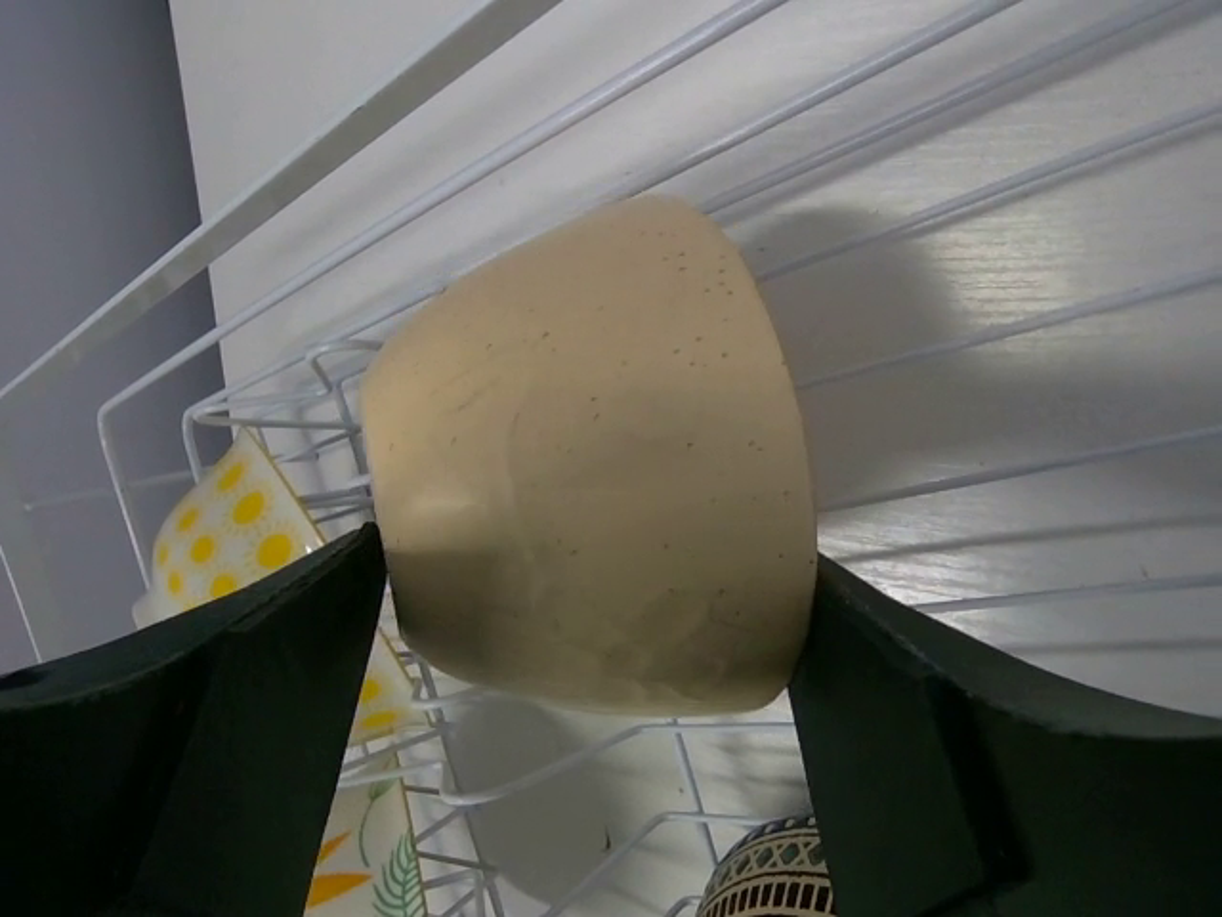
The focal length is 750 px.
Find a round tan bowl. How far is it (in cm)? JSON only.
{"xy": [583, 425], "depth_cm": 10.5}
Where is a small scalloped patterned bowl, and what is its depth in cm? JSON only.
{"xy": [239, 526], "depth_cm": 21.2}
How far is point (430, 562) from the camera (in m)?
0.116
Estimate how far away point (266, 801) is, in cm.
9.9
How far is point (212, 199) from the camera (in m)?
0.343
